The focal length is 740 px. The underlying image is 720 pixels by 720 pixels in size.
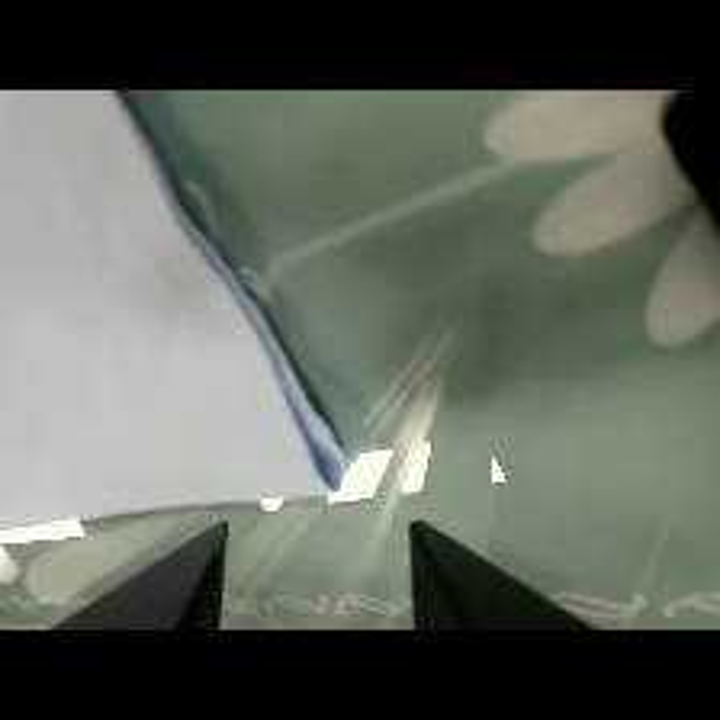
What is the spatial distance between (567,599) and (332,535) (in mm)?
84

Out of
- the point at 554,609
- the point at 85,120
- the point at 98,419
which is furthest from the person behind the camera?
the point at 98,419

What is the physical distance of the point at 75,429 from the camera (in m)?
0.305

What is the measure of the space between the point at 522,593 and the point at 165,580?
73 mm

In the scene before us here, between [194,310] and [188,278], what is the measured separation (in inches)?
0.44

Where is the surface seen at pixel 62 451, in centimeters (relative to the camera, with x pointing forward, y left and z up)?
(31.9, 10.8, -2.2)

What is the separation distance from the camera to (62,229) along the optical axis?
9.27 inches

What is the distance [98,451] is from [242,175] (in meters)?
0.155

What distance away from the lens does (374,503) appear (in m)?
0.252

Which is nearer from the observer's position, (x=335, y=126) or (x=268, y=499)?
(x=335, y=126)

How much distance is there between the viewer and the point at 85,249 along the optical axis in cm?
23.6

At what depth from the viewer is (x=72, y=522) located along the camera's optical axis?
0.358m

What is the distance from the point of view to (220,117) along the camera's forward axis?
7.47 inches

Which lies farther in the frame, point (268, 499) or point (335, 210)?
point (268, 499)

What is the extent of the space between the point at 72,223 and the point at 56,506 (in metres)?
0.168

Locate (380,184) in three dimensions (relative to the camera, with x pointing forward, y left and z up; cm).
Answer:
(18.1, -1.7, 5.3)

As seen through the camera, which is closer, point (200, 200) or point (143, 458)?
point (200, 200)

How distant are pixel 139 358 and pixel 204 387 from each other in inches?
1.01

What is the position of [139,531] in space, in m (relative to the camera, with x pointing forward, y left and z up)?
(0.334, 0.078, -0.060)

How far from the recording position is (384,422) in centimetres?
22.9

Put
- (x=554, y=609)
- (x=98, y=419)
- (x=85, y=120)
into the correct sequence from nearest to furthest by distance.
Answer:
(x=554, y=609)
(x=85, y=120)
(x=98, y=419)

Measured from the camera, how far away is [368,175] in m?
0.181

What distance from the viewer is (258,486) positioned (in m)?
0.274
